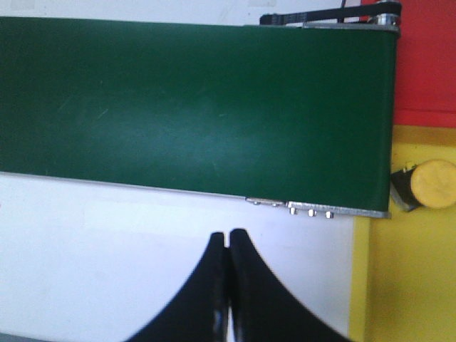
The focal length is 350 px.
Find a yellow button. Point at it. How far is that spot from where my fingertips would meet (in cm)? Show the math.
Where the fingertips would meet: pixel (234, 258), depth ~ 11.7 cm
Yellow button: pixel (434, 176), depth ~ 26.2 cm
Ahead = object depth - fingertip depth = 26.2 - 11.7 = 14.5 cm
Right of the fingertips ~ 15.2 cm
Down from the fingertips ~ -2.2 cm
Distance = sqrt(ahead**2 + right**2 + down**2) = sqrt(14.5**2 + 15.2**2 + (-2.2)**2) = 21.1 cm
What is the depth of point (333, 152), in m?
0.281
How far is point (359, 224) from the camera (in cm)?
30.9
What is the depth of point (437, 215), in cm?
32.8
